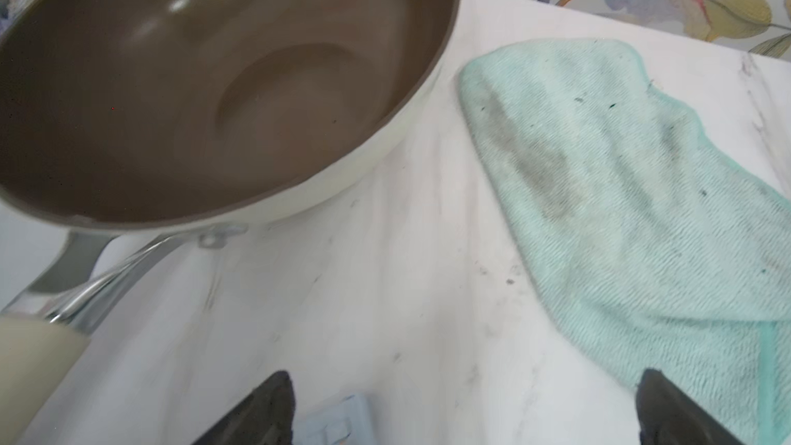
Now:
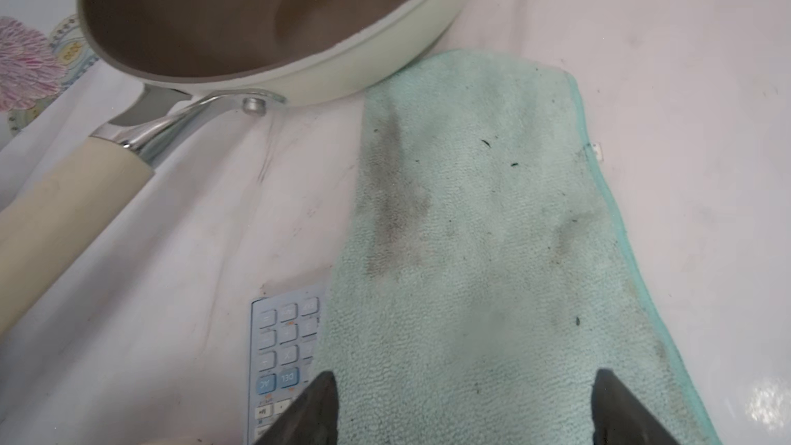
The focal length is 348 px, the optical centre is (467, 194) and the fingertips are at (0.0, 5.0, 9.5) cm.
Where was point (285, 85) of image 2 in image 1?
[252, 217]
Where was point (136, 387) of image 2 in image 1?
out of view
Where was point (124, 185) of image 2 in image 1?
[54, 365]
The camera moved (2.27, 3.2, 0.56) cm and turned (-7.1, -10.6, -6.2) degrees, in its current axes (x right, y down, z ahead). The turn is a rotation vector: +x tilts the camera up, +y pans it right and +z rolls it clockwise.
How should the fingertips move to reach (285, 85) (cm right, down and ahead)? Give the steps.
Match in image 1: (252, 217)
Lens distortion: small, but non-square pixels can throw off triangulation
Depth ≈ 18.2 cm
Right of the camera ≈ -9.5 cm
Down from the camera ≈ -5.3 cm
Offset = (right, down, depth) - fingertips = (-9.5, -5.3, 18.2) - (0.0, 5.0, 9.5) = (-9.5, -10.3, 8.7) cm
Would the fingertips close on that exact spot? no
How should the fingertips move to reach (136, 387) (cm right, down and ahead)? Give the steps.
Match in image 1: out of view, so can't triangulate
Depth ≈ 21.3 cm
Right of the camera ≈ -20.3 cm
Down from the camera ≈ 11.1 cm
Offset = (right, down, depth) - fingertips = (-20.3, 11.1, 21.3) - (0.0, 5.0, 9.5) = (-20.3, 6.1, 11.8) cm
Would the fingertips close on that exact spot? no
